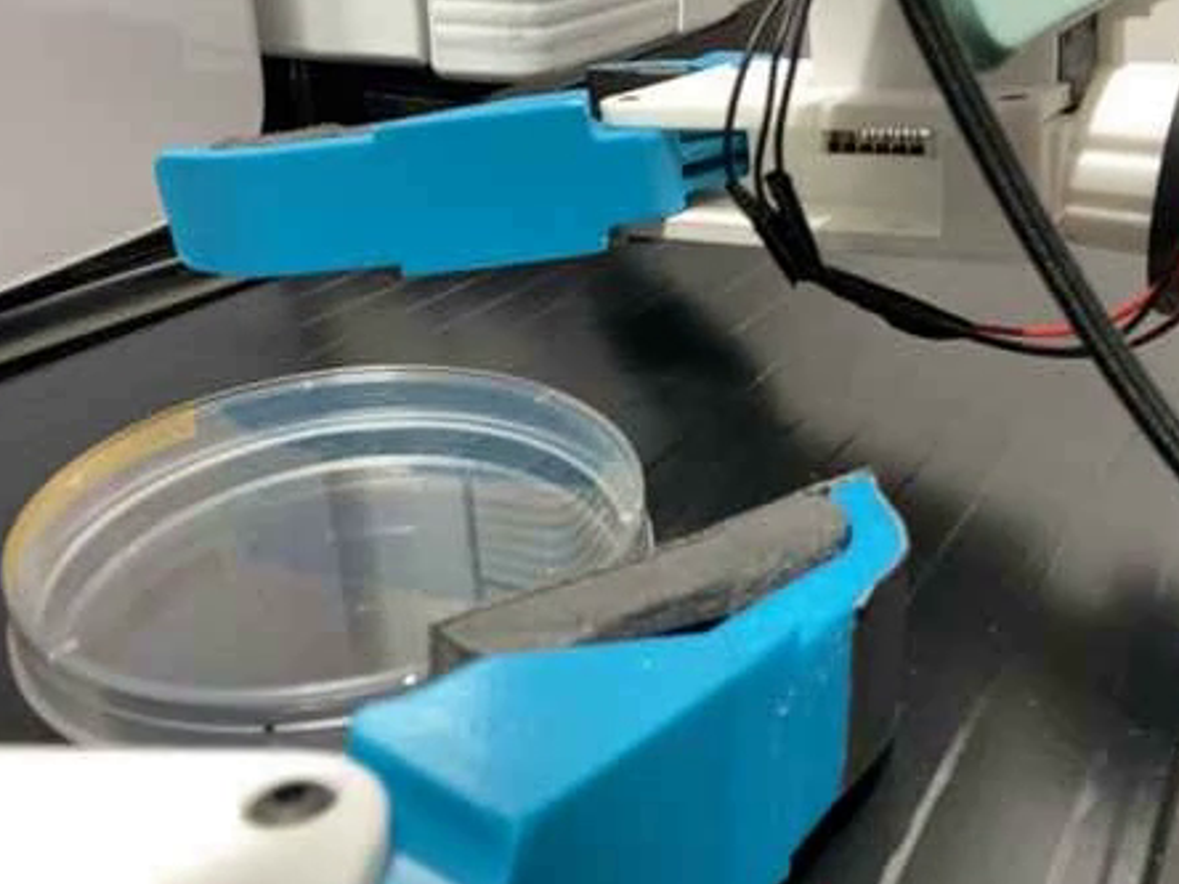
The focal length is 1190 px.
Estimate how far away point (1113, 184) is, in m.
0.212
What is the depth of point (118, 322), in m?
0.315
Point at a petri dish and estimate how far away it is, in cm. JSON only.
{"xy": [319, 548], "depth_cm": 19.4}
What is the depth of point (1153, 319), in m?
0.210
